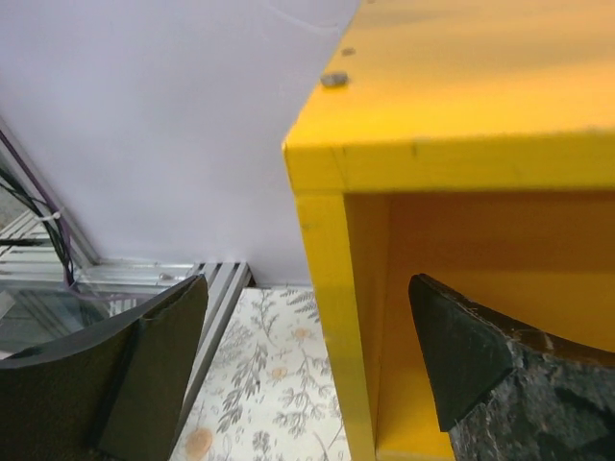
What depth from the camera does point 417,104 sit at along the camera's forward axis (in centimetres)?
8.5

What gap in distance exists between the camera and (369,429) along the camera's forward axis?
5.93 inches

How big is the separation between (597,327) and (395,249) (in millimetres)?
120

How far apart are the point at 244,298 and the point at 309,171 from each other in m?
0.467

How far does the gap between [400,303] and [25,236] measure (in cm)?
82.9

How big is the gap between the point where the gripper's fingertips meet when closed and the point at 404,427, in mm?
86

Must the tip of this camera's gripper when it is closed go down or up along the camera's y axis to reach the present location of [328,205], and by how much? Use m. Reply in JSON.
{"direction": "up", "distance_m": 0.025}

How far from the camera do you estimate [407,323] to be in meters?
0.215

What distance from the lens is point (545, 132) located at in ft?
0.219

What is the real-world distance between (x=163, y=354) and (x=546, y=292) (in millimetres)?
209

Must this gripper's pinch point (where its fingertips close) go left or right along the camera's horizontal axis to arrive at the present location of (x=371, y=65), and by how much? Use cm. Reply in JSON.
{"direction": "right", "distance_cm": 1.9}

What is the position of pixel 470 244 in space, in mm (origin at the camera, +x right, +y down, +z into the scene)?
(108, 6, 253)

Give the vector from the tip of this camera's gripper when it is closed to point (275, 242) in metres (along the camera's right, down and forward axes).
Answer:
(-0.051, -0.008, 0.395)

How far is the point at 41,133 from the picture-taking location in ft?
1.651

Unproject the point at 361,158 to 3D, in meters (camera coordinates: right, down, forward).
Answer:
(0.010, -0.015, 0.077)

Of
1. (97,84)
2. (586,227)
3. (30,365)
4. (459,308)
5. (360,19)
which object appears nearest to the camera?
(30,365)

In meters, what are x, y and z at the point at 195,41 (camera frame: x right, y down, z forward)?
(-0.119, -0.199, 0.384)

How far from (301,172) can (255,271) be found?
52.4cm

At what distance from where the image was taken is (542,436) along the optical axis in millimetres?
67

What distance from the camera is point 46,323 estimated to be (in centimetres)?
63.1

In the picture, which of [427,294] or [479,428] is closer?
[479,428]

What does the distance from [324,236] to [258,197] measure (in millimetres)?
415

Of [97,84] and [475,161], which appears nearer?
[475,161]

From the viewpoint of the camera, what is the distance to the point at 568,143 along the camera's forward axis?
0.067 metres

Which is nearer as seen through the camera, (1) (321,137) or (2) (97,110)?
(1) (321,137)

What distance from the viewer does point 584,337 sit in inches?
7.53

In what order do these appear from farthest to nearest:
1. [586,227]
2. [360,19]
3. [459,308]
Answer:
[586,227] → [360,19] → [459,308]
